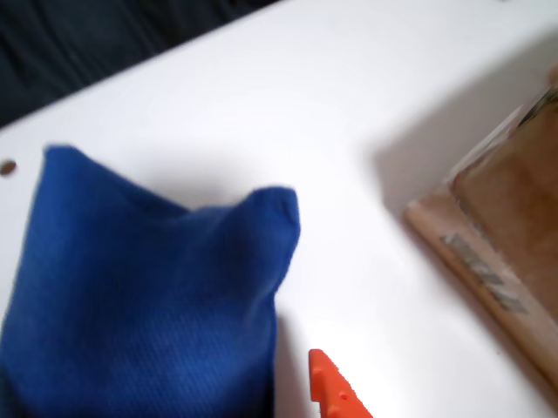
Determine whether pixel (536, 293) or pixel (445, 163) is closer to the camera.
Pixel (536, 293)

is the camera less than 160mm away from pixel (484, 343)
Yes

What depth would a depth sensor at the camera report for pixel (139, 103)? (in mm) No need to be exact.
144mm

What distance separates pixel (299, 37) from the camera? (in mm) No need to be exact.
155mm

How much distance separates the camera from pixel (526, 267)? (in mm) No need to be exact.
87mm

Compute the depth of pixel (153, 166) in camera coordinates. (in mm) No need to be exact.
136mm

